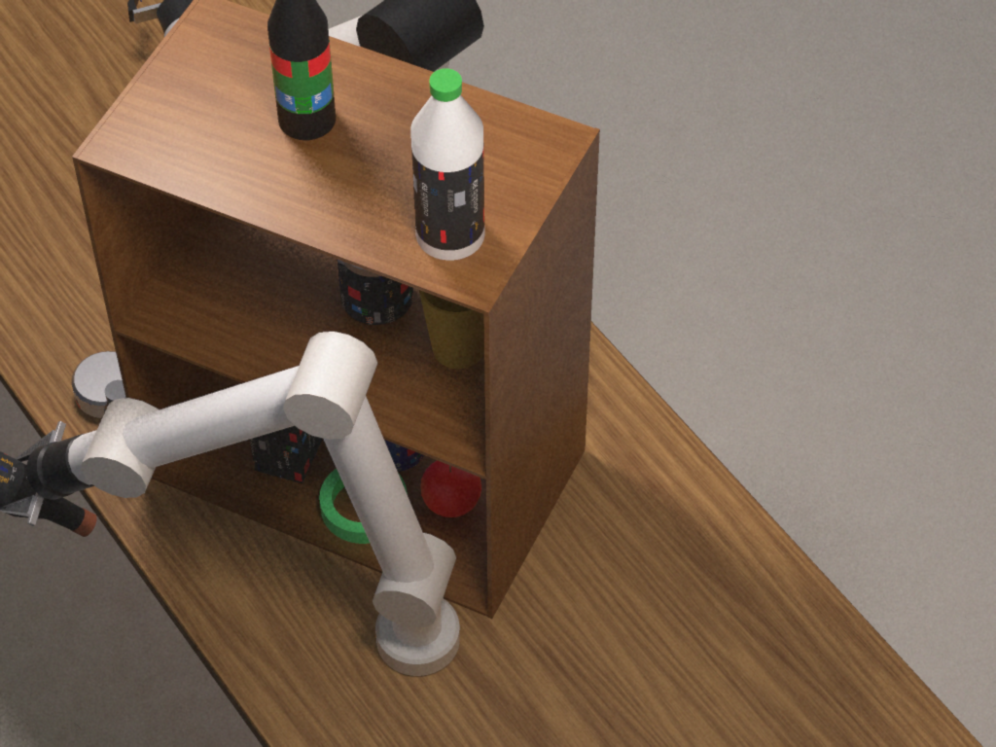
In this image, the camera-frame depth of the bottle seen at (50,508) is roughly 272 cm.
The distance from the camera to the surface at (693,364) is 401 cm.
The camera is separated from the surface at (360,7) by 452 cm.
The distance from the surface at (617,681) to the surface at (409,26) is 80 cm.
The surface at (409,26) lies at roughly 275 cm from the camera.
